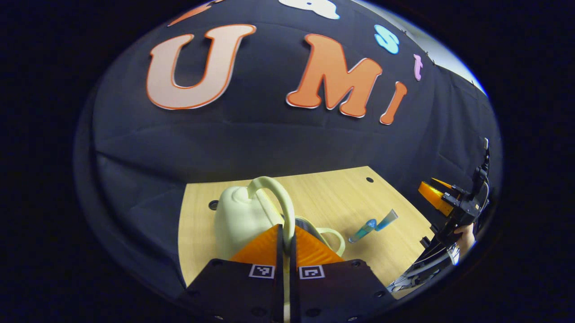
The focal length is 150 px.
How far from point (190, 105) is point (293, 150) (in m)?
0.292

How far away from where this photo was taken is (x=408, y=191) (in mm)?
702

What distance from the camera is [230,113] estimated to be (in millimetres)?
265

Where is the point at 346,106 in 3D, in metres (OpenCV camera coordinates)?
(0.158, -0.175, 0.329)

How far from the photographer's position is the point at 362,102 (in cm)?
33.2

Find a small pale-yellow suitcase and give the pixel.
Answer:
(237, 218)

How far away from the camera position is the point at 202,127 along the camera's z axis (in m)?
0.266

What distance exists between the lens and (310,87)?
26.8cm

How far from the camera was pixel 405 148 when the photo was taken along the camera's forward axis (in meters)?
0.605

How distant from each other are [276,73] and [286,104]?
0.278ft

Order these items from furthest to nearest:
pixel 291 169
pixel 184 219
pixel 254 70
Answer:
pixel 291 169
pixel 184 219
pixel 254 70

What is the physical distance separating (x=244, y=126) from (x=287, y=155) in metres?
0.159

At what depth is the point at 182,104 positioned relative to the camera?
8.14 inches

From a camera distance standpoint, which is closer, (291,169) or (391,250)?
(391,250)

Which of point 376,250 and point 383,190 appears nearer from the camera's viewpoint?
point 376,250

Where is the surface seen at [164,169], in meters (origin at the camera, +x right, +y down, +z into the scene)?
(-0.344, 0.015, 0.295)

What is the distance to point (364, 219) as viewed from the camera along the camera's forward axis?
34.0cm

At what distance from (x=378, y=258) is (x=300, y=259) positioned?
12.12 inches
